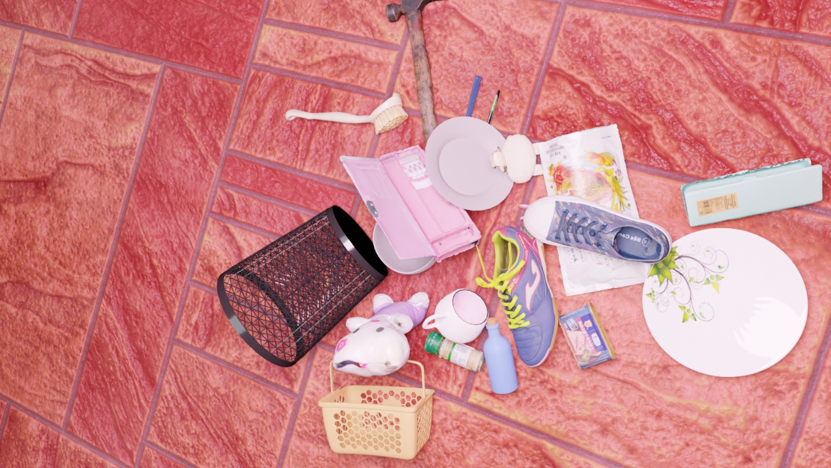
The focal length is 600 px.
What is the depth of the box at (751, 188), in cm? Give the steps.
Edges: (684, 206), (822, 178)
Real size ~ 21.5 cm
Size in pixels = sqrt((822 - 684)**2 + (206 - 178)**2) = 141 px
Distance = focal length * real size / size in pixels = 600 * 21.5 / 141 = 91.5 cm
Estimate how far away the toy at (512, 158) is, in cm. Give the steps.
Edges: (491, 165), (541, 165)
Real size ~ 8.8 cm
Size in pixels = 541 - 491 = 50 px
Distance = focal length * real size / size in pixels = 600 * 8.8 / 50 = 105.6 cm
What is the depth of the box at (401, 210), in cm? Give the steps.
Edges: (340, 157), (480, 237)
Real size ~ 27.7 cm
Size in pixels = sqrt((480 - 340)**2 + (237 - 157)**2) = 161 px
Distance = focal length * real size / size in pixels = 600 * 27.7 / 161 = 103.2 cm
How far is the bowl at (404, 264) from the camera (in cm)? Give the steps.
Edges: (374, 227), (434, 264)
Real size ~ 13.0 cm
Size in pixels = sqrt((434 - 374)**2 + (264 - 227)**2) = 70 px
Distance = focal length * real size / size in pixels = 600 * 13.0 / 70 = 111.4 cm
